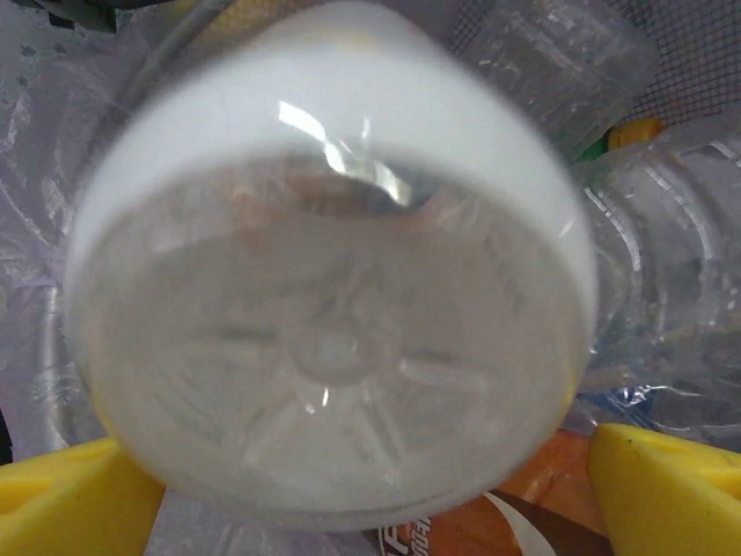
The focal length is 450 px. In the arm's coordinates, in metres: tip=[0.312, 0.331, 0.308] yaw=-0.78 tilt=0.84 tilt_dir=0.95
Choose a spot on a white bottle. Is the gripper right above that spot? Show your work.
White bottle: at (330, 349)
Spot straight below the gripper: (377, 449)
Offset right in the picture ≈ 0.001 m
Offset up in the picture ≈ 0.013 m
Picture right, in the arm's axes = (cos(yaw), sin(yaw)) = (cos(-0.78), sin(-0.78)) = (0.711, -0.703)
Picture up, in the arm's axes = (-sin(yaw), cos(yaw)) = (0.703, 0.711)
Move = offset right * picture right + offset up * picture up = 0.001 * (0.711, -0.703) + 0.013 * (0.703, 0.711) = (0.010, 0.009) m
Target = tip + move = (0.312, 0.331) + (0.010, 0.009) = (0.322, 0.340) m
Distance to move = sqrt(0.010^2 + 0.009^2) = 0.013 m
Lined up (within 0.02 m)? 0.013 < 0.02, so yes
